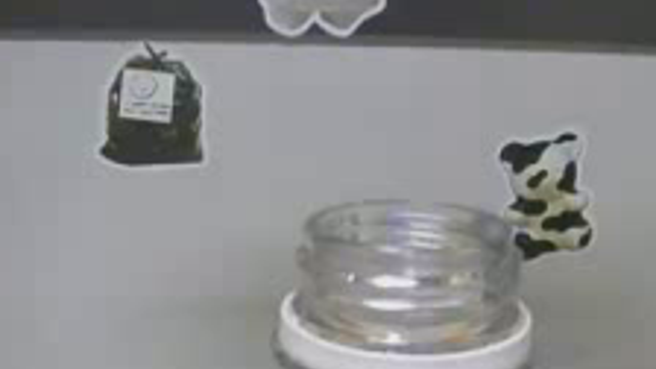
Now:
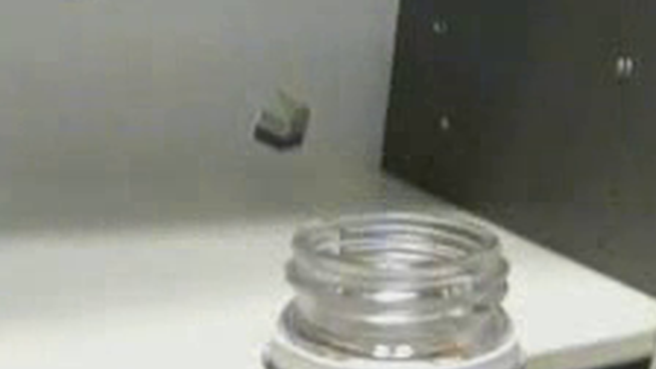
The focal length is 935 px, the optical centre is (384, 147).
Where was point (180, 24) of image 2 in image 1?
[652, 280]
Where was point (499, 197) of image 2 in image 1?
out of view
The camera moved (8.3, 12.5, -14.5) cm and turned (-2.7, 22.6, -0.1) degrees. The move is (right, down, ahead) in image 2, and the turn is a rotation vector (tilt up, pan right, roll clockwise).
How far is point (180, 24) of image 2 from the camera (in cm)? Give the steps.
Match in image 1: (652, 280)
Lens distortion: too large to triangulate
Depth by eye ≈ 51.9 cm
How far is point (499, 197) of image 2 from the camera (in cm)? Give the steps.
Match in image 1: out of view, so can't triangulate
Depth by eye ≈ 48.7 cm
